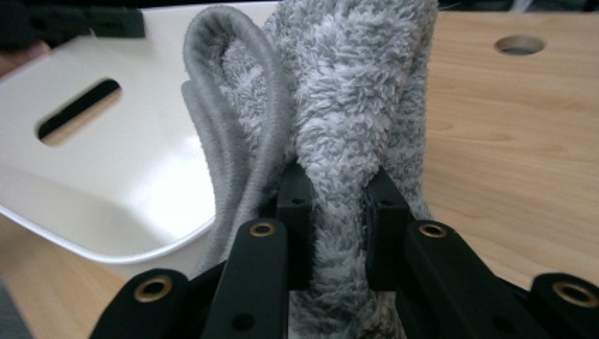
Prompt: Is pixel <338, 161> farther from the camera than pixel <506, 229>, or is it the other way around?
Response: pixel <506, 229>

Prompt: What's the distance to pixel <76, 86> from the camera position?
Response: 26.6 centimetres

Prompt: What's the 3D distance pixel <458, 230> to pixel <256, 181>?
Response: 18.9 centimetres

